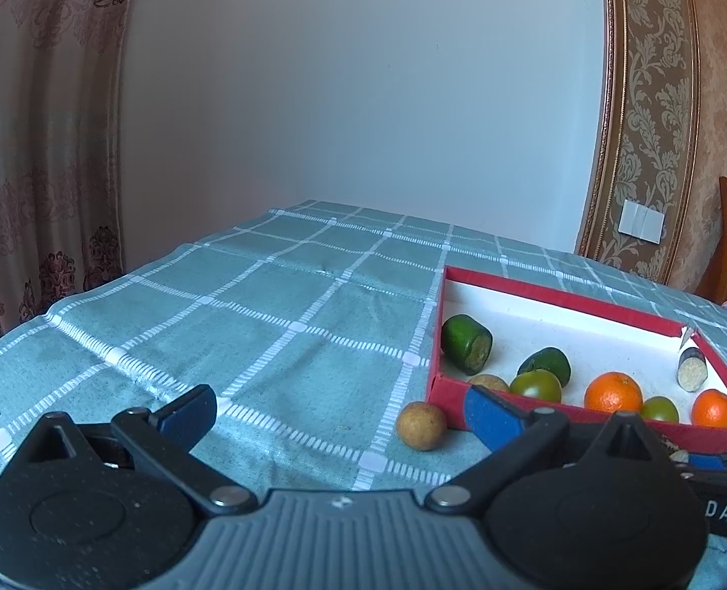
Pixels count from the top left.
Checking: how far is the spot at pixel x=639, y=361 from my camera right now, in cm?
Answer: It's roughly 30.1 centimeters from the lens.
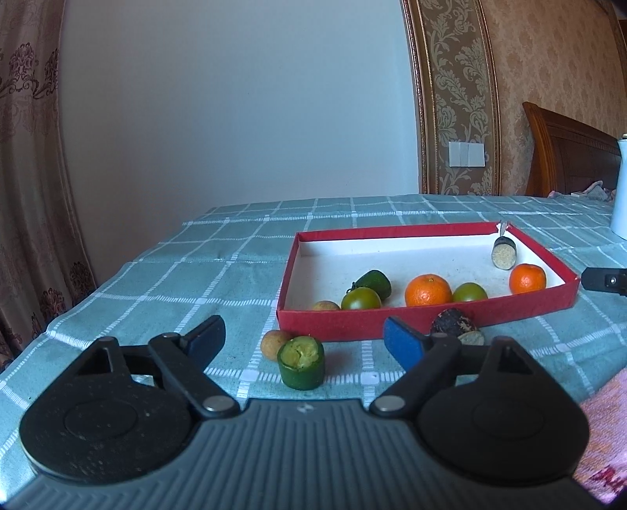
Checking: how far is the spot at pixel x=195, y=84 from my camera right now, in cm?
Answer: It's roughly 78.5 centimeters from the lens.
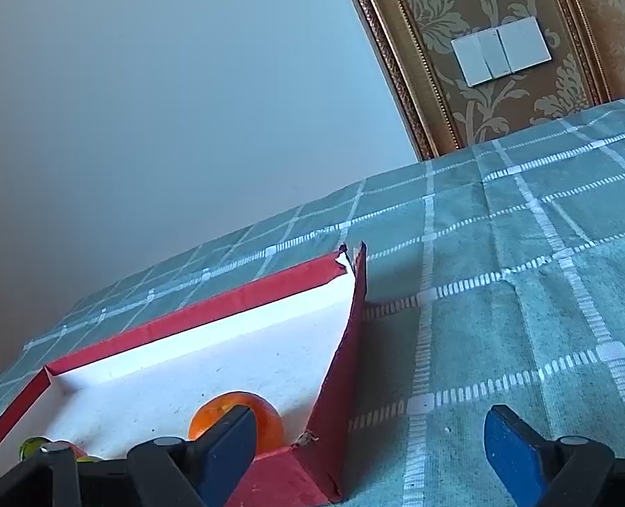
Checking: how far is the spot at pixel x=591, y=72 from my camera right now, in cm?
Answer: It's roughly 83.6 centimeters from the lens.
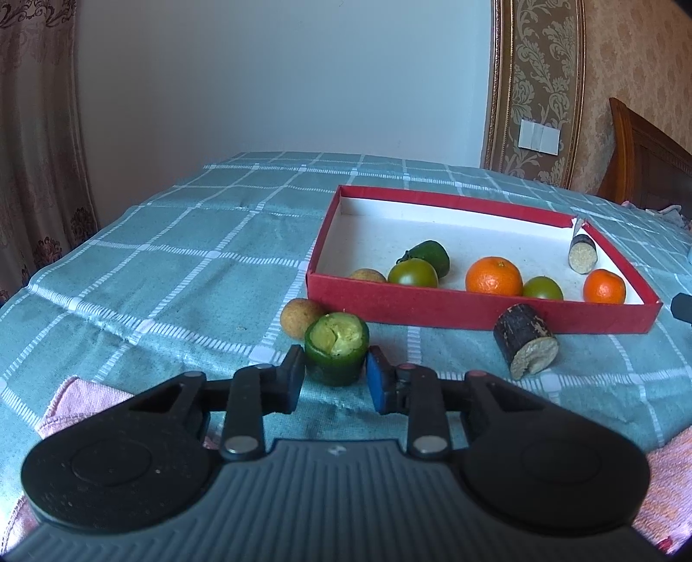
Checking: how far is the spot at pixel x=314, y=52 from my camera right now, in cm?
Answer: It's roughly 71.5 centimeters from the lens.
